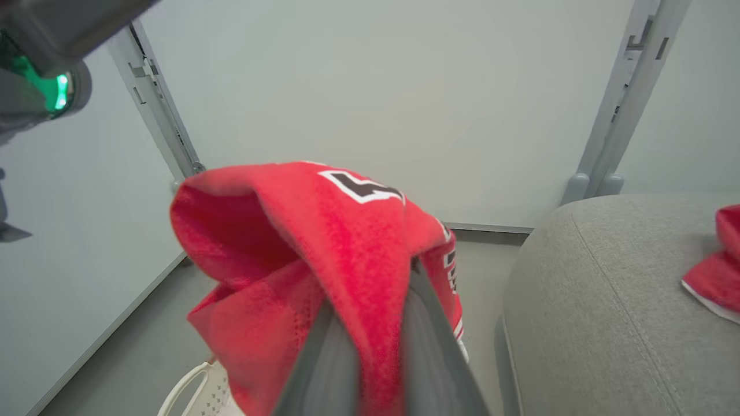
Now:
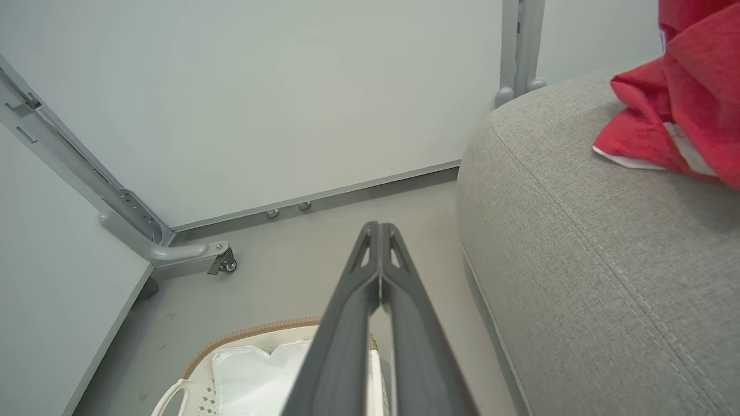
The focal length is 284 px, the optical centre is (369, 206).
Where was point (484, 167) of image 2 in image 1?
[557, 258]
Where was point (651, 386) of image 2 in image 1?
out of view
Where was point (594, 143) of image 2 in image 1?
[684, 277]
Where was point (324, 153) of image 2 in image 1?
[386, 184]
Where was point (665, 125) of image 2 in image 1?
out of view
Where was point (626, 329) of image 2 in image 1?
out of view
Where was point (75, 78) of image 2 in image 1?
[193, 60]
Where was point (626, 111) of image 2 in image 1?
[722, 254]
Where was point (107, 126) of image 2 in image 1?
[205, 106]
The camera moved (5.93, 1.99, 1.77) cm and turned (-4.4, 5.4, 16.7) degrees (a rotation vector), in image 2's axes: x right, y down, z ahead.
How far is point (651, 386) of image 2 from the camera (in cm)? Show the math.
Same point in image 1: out of view, so can't triangulate
Depth by eye ≈ 15.2 cm
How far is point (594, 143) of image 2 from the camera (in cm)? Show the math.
Same point in image 1: (684, 277)
Lens distortion: too large to triangulate
Depth by eye ≈ 24.0 cm
